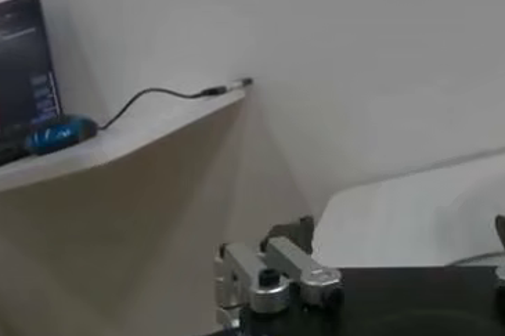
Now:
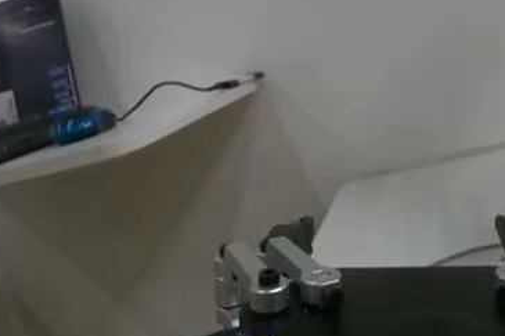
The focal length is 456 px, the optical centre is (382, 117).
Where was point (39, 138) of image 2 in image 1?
[17, 149]
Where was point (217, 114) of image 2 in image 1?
[203, 121]
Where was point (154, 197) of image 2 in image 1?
[141, 207]
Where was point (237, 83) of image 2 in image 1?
[224, 90]
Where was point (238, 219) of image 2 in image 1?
[228, 229]
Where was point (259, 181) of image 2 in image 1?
[249, 190]
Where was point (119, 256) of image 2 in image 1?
[106, 269]
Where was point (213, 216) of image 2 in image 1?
[202, 226]
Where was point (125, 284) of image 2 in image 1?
[111, 297]
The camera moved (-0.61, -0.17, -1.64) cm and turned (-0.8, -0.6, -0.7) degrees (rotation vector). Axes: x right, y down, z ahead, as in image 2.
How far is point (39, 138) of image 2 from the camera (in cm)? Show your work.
Same point in image 1: (17, 149)
Lens distortion: too large to triangulate
Depth by eye ≈ 58.7 cm
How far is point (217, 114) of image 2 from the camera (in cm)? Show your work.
Same point in image 1: (203, 121)
Lens distortion: small
With the camera's turn undone = (203, 121) rotated by (0.8, 0.6, 0.7) degrees = (208, 112)
Shift in x = 208 - 217 = -9 px, too small to triangulate
Depth by eye ≈ 79.4 cm
